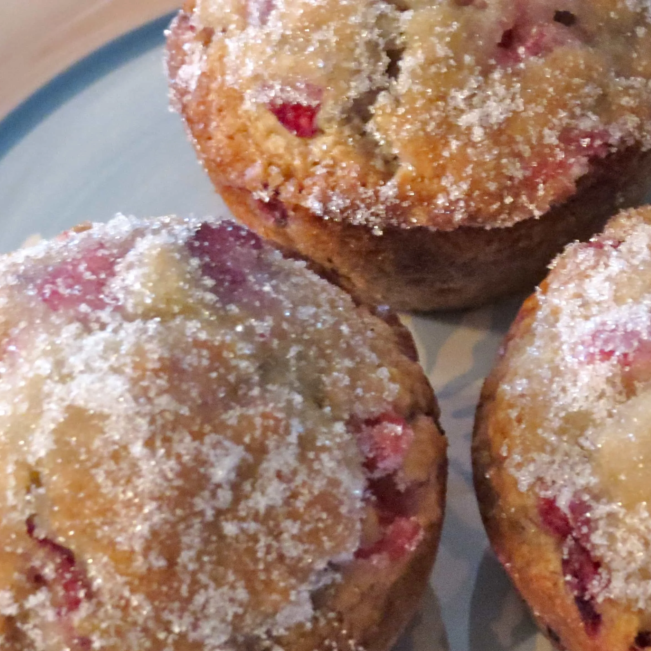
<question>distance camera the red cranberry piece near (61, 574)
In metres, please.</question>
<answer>~0.152 metres.</answer>
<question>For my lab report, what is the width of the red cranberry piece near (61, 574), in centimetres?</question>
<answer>~0.5 centimetres.</answer>
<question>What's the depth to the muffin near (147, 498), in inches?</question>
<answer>~5.9 inches.</answer>
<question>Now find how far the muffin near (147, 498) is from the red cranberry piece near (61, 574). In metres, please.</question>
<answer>~0.014 metres.</answer>
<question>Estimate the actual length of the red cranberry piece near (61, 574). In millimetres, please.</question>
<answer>~12 millimetres.</answer>
